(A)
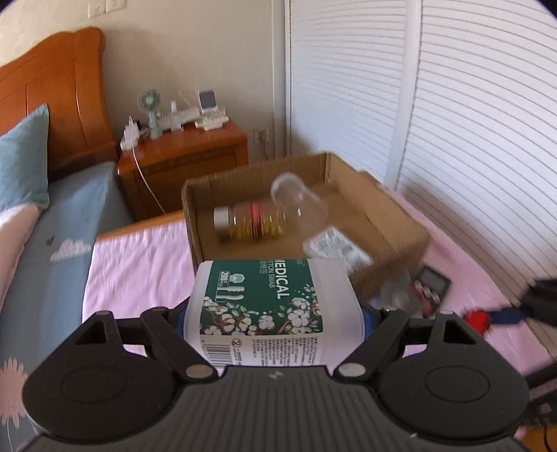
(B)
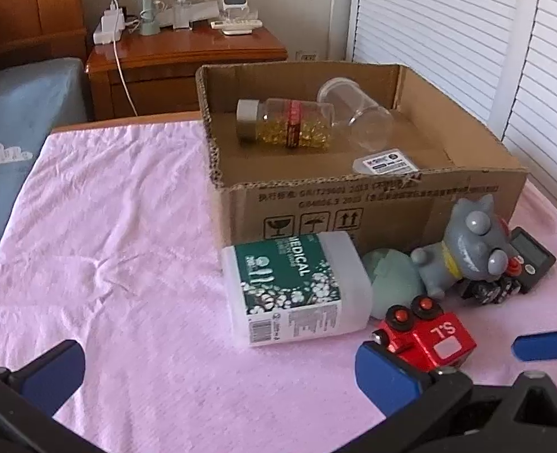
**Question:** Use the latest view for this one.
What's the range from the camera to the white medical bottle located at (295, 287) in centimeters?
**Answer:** 23.5 cm

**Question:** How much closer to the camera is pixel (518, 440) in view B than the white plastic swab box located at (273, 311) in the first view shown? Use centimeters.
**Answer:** 4.6 cm

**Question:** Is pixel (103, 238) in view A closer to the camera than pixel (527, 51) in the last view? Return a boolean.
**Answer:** true

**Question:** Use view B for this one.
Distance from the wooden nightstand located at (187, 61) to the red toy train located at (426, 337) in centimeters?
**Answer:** 84.7 cm

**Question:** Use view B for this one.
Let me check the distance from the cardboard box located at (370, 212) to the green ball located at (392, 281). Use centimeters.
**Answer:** 4.9 cm

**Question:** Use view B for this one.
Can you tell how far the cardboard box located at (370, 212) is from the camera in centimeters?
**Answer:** 28.0 cm

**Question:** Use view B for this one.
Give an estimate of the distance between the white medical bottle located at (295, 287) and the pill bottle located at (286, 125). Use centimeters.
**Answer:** 19.4 cm

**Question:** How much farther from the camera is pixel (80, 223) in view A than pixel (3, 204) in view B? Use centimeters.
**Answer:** 8.7 cm

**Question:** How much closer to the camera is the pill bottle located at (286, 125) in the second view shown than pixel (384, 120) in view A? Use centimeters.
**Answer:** 30.1 cm

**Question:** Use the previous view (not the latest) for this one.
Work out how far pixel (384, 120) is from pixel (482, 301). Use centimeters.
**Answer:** 60.4 cm

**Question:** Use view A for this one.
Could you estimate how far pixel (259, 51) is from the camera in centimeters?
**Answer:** 102.6 cm

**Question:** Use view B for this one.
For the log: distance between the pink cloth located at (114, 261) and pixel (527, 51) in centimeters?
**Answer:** 71.4 cm

